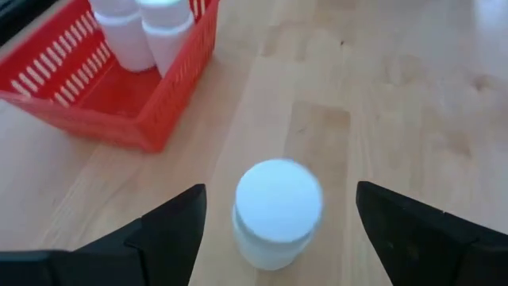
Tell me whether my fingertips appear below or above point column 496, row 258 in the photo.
The fingertips appear above point column 496, row 258 in the photo.
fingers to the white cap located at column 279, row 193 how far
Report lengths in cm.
I'd put it at 0.6 cm.
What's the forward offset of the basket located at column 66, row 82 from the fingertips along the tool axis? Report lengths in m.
Looks like 0.111 m.
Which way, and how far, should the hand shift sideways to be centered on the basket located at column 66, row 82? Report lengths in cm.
16.2 cm left to line up with the basket located at column 66, row 82.
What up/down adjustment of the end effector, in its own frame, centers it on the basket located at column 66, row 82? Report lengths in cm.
The up/down move of the end effector in its own frame that lines it up with the basket located at column 66, row 82 is 3.4 cm up.
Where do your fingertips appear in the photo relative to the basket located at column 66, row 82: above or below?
The fingertips appear below the basket located at column 66, row 82 in the photo.
